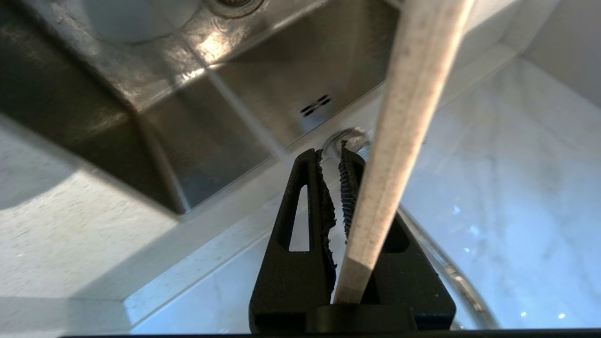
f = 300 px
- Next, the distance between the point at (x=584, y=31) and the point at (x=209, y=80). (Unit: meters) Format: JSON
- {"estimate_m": 0.623}
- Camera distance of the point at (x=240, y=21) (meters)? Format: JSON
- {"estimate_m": 0.478}
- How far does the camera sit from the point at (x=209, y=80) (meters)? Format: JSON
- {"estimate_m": 0.502}
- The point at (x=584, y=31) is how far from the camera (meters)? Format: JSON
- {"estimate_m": 0.490}
